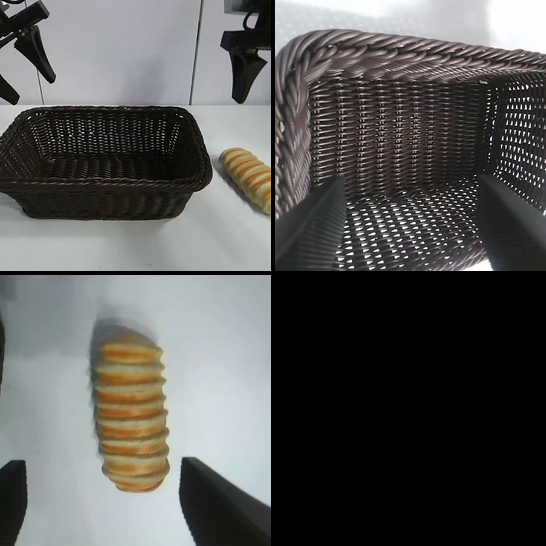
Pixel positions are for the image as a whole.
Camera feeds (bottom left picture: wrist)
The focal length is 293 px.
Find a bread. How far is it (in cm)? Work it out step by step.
Pixel: (130, 417)
Edges: (124, 326), (136, 492)
Apparent size = sqrt((136 - 124)^2 + (492 - 326)^2) = 166 px
Actual size ≈ 14.1 cm
Depth = focal length * actual size / apparent size = 293 * 14.1 / 166 = 24.9 cm
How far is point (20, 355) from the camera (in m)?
0.258
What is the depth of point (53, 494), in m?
0.297
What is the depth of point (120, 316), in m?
0.248
